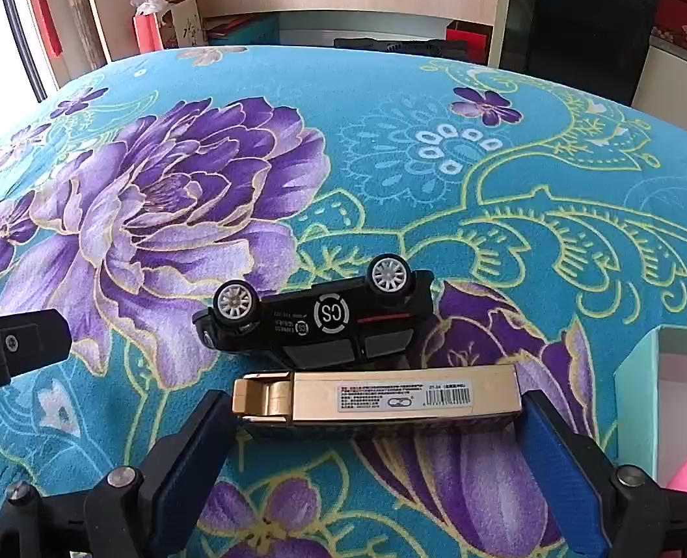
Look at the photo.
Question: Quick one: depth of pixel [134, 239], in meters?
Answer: 0.170 metres

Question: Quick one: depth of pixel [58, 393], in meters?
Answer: 0.122 metres

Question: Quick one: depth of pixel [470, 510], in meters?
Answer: 0.096 metres

